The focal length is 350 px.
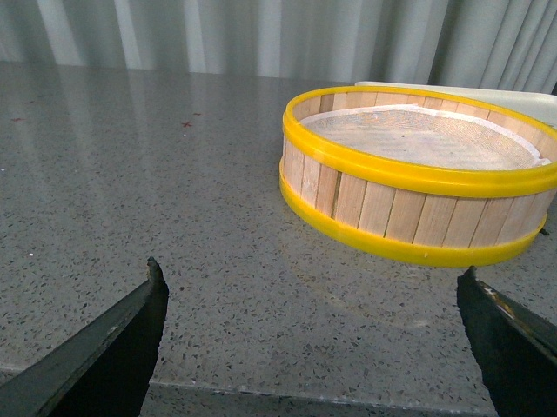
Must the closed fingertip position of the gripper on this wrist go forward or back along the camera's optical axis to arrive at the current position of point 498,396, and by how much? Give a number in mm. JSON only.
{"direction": "back", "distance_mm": 18}

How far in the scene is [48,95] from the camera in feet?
1.784

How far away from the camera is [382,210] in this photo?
218 mm

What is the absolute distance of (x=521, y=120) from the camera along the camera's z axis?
0.310 m

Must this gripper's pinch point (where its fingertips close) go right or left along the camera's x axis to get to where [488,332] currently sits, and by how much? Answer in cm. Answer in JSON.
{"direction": "right", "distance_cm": 4.4}

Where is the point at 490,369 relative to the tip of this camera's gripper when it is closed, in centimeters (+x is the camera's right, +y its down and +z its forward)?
(4.4, 1.8, -1.6)

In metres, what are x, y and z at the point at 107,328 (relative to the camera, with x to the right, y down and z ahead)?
(-0.036, 0.025, 0.074)

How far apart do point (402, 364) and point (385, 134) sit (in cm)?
25.5

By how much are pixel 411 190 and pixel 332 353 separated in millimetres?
103

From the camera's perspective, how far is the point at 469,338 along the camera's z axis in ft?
0.307

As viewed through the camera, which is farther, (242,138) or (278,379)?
(242,138)

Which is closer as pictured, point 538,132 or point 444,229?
point 444,229

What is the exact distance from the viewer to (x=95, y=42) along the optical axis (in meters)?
0.748

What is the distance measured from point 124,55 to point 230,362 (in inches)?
30.64

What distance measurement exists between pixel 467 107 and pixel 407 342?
28.3cm

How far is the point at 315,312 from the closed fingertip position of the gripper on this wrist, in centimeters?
9.4

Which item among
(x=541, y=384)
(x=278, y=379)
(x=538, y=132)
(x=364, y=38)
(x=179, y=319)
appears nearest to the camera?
(x=541, y=384)

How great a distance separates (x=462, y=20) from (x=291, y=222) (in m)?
0.652

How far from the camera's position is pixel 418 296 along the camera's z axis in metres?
0.203

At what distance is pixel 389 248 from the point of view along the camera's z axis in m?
0.227

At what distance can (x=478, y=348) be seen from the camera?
0.090 m

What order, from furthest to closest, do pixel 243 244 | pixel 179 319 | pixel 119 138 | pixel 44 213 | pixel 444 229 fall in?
1. pixel 119 138
2. pixel 44 213
3. pixel 243 244
4. pixel 444 229
5. pixel 179 319

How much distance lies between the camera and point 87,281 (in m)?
0.201

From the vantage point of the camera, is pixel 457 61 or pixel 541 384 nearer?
pixel 541 384

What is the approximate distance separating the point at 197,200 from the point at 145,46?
0.593 metres

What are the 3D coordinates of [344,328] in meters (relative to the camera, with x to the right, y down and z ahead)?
(0.034, 0.060, 0.180)

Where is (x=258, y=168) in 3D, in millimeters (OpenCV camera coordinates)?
(-20, -45, 345)
